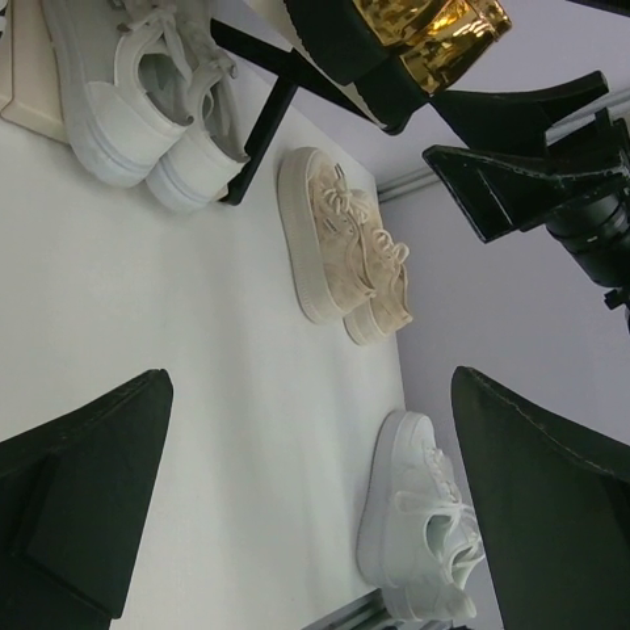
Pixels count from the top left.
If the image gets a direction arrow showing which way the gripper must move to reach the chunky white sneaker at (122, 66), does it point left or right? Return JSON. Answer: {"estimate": "left"}
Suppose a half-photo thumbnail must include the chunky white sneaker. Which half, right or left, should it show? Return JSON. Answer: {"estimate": "left"}
